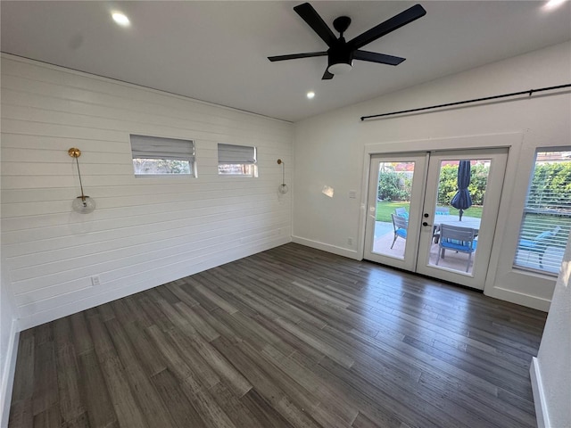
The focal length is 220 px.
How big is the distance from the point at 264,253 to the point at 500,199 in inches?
151

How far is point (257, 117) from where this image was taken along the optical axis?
4.30m

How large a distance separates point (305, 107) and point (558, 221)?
12.3 feet

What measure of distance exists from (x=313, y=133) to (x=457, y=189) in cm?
276

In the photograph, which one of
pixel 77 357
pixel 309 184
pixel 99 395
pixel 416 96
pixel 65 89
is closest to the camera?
pixel 99 395

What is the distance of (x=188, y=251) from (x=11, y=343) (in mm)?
1932

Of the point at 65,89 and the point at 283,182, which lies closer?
the point at 65,89

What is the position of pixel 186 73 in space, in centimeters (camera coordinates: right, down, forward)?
(-118, -169, 264)

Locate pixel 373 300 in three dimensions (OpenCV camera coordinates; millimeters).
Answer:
(1164, 1141, 2918)

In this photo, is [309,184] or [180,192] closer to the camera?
[180,192]

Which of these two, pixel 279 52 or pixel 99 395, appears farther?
pixel 279 52

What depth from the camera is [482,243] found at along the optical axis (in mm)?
3025

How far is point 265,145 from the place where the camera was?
14.9ft

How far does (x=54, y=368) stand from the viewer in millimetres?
1912

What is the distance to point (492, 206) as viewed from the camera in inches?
114

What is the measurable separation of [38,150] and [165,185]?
1261 millimetres

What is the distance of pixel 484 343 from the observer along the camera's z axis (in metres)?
2.18

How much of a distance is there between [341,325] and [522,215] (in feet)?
8.58

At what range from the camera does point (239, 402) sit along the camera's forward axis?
5.34 feet

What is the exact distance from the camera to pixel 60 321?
2.52 meters

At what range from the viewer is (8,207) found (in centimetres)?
220

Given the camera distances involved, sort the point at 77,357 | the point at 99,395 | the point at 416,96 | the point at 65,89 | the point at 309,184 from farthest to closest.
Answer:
the point at 309,184 → the point at 416,96 → the point at 65,89 → the point at 77,357 → the point at 99,395

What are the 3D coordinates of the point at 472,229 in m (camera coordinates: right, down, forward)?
(2.64, 0.22, 3.11)
